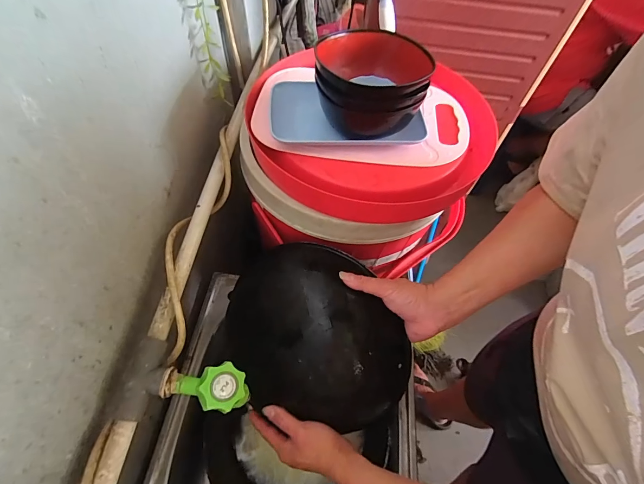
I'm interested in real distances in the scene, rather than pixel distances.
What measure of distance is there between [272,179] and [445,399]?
0.990 m

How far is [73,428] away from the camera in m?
0.337

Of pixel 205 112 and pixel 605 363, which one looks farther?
pixel 205 112

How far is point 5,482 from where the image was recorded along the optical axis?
0.267 meters

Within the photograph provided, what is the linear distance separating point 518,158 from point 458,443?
1355 mm

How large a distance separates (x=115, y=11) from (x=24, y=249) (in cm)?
26.9

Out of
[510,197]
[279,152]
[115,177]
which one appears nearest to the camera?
[115,177]

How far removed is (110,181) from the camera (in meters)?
0.356

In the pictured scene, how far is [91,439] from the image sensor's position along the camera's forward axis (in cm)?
36.2

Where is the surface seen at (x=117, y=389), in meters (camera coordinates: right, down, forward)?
(-0.253, 0.183, 0.407)

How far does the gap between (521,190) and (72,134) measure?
73.41 inches

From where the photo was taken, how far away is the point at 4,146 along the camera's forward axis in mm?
239

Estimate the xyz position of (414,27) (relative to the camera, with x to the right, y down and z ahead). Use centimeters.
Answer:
(17.8, -40.8, 62.7)

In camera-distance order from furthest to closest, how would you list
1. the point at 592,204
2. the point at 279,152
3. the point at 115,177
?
the point at 279,152 → the point at 115,177 → the point at 592,204

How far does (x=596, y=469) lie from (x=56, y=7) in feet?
1.976

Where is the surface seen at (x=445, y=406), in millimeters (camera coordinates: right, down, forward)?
(409, 541, 1084)

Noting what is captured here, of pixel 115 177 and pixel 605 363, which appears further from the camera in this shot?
pixel 115 177

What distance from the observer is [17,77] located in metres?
0.244

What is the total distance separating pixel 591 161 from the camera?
0.328m

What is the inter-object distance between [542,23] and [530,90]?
147 millimetres

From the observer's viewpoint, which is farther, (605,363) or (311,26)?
(311,26)

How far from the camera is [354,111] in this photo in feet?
1.378

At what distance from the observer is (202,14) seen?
48.9cm
